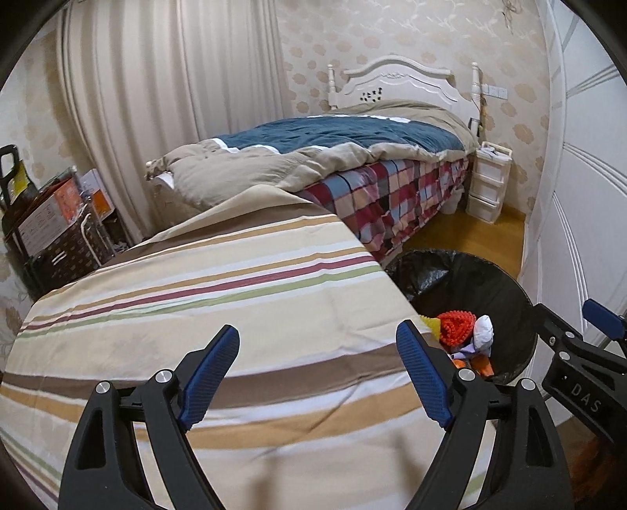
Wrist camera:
farther one between the point at (261,150) and the point at (519,279) ... point at (519,279)
farther one between the point at (351,422) and the point at (508,172) ... point at (508,172)
farther one between the point at (316,419) and the point at (124,202) ... point at (124,202)
